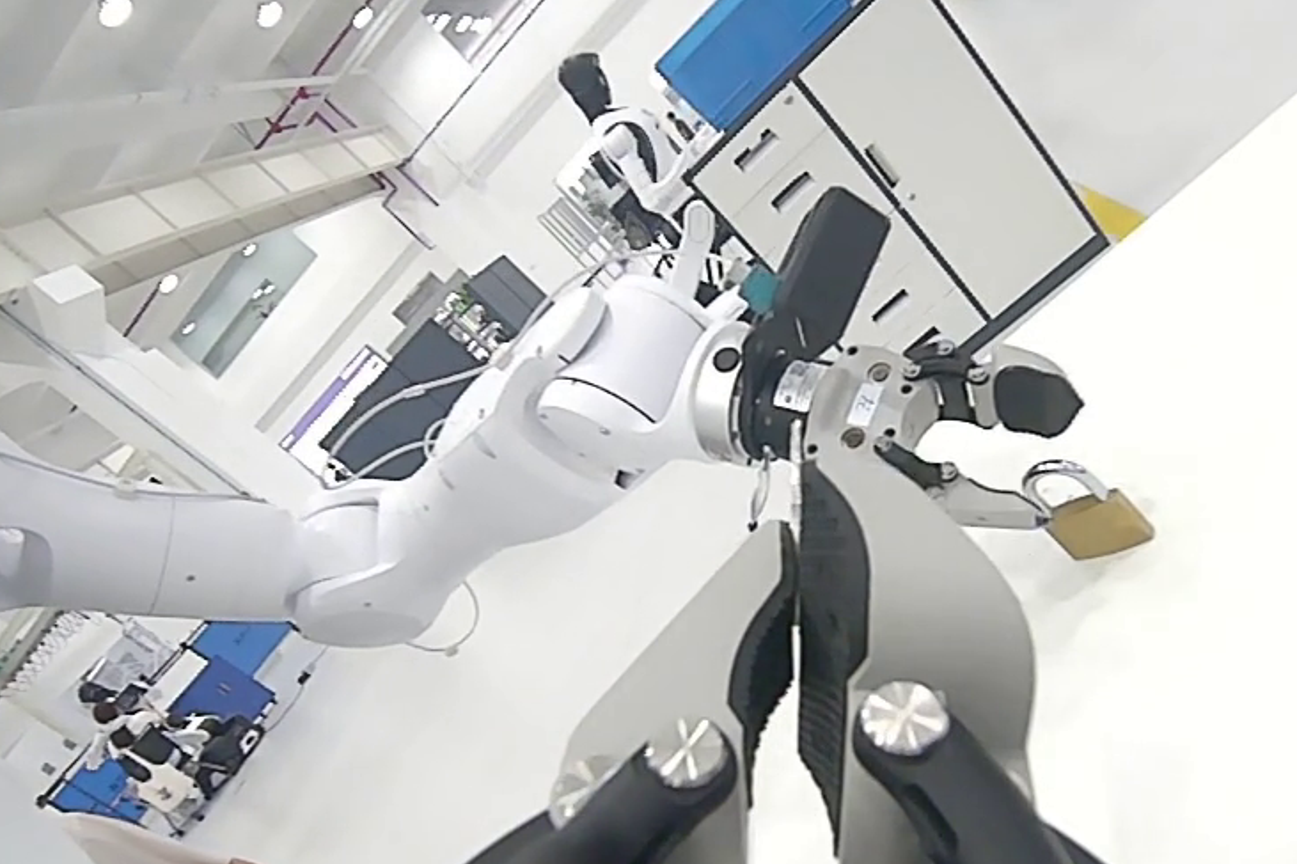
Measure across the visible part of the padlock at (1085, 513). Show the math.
Actual span ≈ 5.9 cm
Opposite edges: (1036, 465), (1123, 551)
Span in the image = √((1123 − 1036)² + (551 − 465)²) = 122 px
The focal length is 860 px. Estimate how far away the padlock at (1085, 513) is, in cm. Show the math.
Depth = focal length × actual span ÷ span in the image = 860 × 5.9 ÷ 122 = 41.6 cm
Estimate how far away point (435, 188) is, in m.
5.840
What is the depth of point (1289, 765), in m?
0.280
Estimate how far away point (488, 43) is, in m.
5.748
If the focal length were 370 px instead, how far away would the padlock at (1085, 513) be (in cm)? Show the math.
Depth = focal length × actual span ÷ span in the image = 370 × 5.9 ÷ 122 = 17.9 cm
